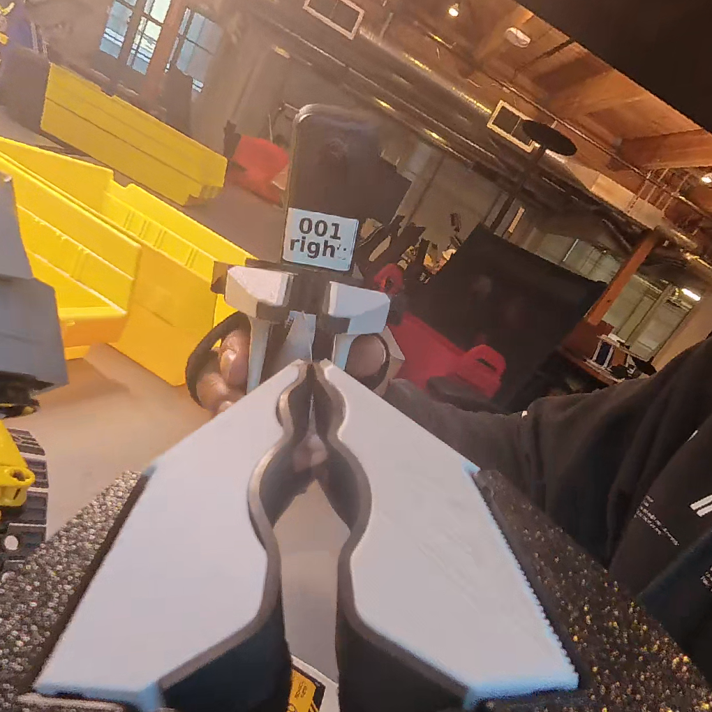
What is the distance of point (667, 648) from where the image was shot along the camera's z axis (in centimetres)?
6.7

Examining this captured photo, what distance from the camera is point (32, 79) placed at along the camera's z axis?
3.114 feet

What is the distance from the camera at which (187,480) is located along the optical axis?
0.091 metres

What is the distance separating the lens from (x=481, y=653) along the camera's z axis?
65 millimetres

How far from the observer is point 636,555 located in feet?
1.064

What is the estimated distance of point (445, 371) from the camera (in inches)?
47.34

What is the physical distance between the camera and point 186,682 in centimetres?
5.9

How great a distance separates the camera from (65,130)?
38.43 inches

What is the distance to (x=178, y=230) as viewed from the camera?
68.2cm
